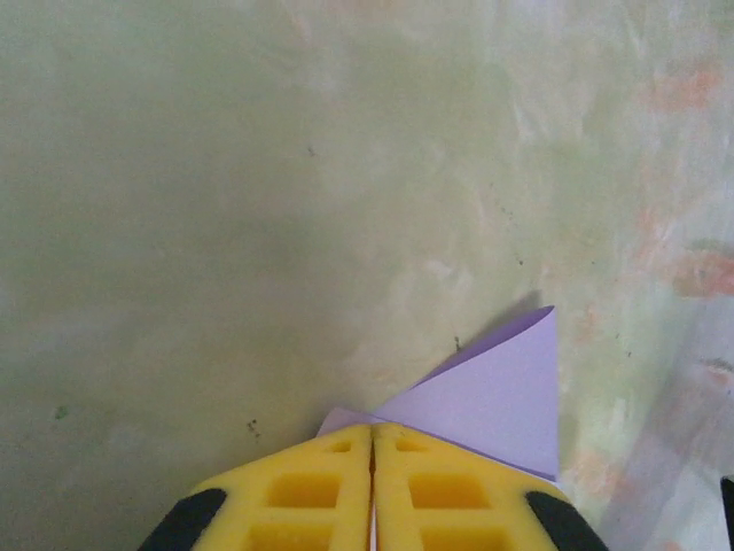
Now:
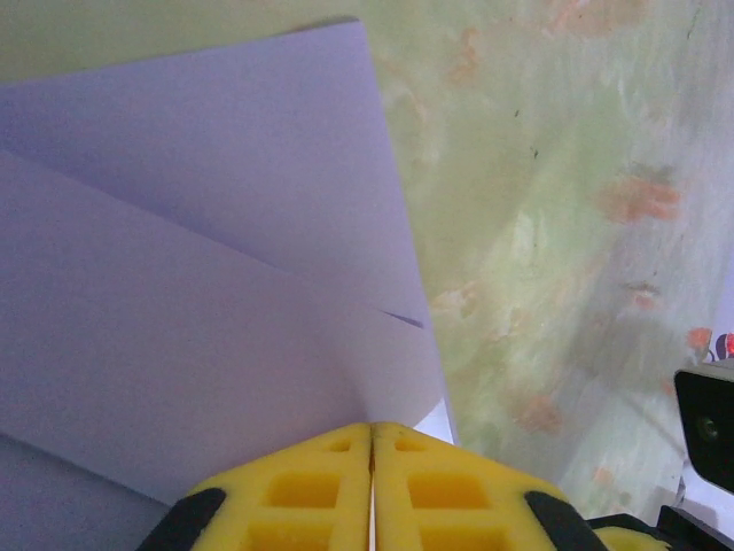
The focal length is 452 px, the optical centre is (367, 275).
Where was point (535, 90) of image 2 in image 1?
[630, 313]
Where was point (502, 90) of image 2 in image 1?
[608, 326]
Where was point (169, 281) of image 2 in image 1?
hidden
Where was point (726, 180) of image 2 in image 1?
out of view
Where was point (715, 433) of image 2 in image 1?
out of view
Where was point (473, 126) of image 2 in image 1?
[588, 359]
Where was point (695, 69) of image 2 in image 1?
out of view
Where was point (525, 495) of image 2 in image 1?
on the gripper
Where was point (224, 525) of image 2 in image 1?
on the gripper
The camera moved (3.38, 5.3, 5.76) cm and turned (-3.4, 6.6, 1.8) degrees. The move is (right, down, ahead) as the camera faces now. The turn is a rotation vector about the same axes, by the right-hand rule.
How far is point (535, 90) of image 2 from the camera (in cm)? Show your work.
In image 1: (630, 313)
Lens distortion: small
With the camera's turn undone = (630, 313) rotated by (3.4, -6.6, -1.8) degrees = (564, 278)
Disparity in y = 278 - 90 = 188 px
Pixels from centre = 278 - 275 = 3 px
Depth = (focal length × move down - pixels from centre × move ahead) / disparity = (452 × 5.3 - 3 × 5.76) / 188 = (2395.6 - 17.28) / 188 = 2378.32 / 188 = 12.7 cm
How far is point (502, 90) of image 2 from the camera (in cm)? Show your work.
In image 1: (608, 326)
Lens distortion: small
With the camera's turn undone = (608, 326) rotated by (3.4, -6.6, -1.8) degrees = (545, 291)
Disparity in y = 291 - 90 = 201 px
Pixels from centre = 291 - 275 = 16 px
Depth = (focal length × move down - pixels from centre × move ahead) / disparity = (452 × 5.3 - 16 × 5.76) / 201 = (2395.6 - 92.16) / 201 = 2303.44 / 201 = 11.5 cm
